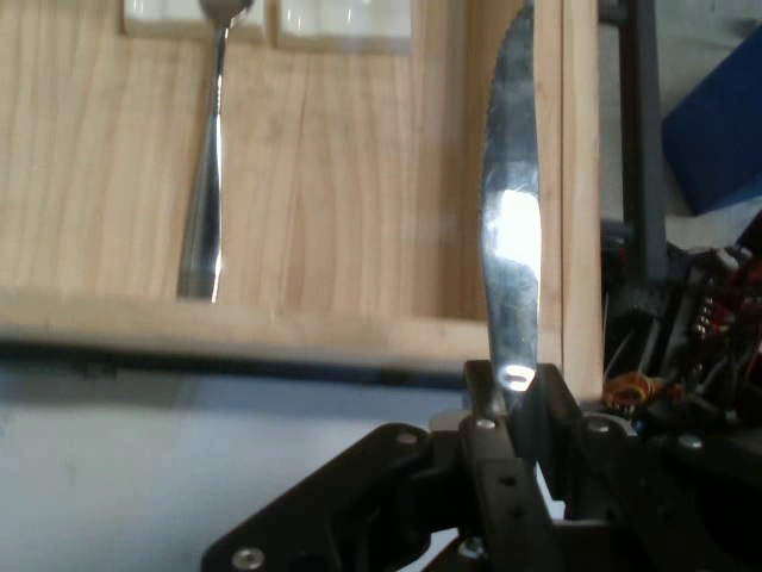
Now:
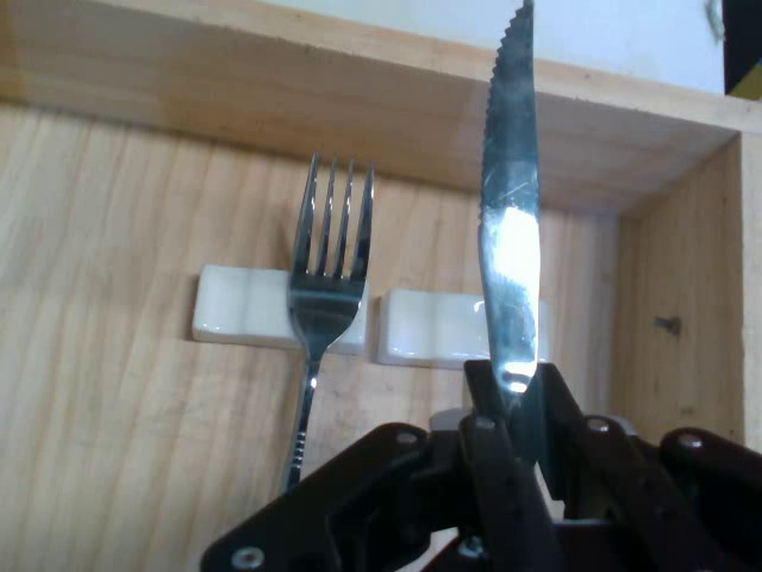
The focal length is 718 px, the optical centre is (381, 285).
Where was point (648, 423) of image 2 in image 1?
[488, 72]
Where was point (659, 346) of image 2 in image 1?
[494, 11]
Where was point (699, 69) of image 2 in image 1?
out of view
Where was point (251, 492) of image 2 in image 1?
[185, 142]
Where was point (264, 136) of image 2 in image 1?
out of view
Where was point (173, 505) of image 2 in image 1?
[124, 153]
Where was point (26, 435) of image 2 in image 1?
[2, 108]
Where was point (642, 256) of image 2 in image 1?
out of view
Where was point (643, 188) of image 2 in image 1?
out of view
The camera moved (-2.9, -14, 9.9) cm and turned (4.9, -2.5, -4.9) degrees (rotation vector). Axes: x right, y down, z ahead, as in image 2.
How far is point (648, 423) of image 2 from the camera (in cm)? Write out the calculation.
Same point in image 1: (488, 72)
Lens distortion: small
Corrected for the turn = (488, 72) rotated by (-4.9, 2.5, 4.9) degrees = (533, 147)
Disparity in y = 147 - 423 = -276 px
Pixels from centre = 147 - 285 = -138 px
Depth = (focal length * move down - pixels from centre * move ahead) / disparity = (718 * (-14) - (-138) * 9.9) / (-276) = (-10052 - (-1366.2)) / (-276) = -8685.8 / (-276) = 31.5 cm
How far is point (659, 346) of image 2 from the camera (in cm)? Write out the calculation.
Same point in image 1: (494, 11)
Lens distortion: small
Corrected for the turn = (494, 11) rotated by (-4.9, 2.5, 4.9) degrees = (543, 89)
Disparity in y = 89 - 346 = -257 px
Pixels from centre = 89 - 285 = -196 px
Depth = (focal length * move down - pixels from centre * move ahead) / disparity = (718 * (-14) - (-196) * 9.9) / (-257) = (-10052 - (-1940.4)) / (-257) = -8111.6 / (-257) = 31.6 cm
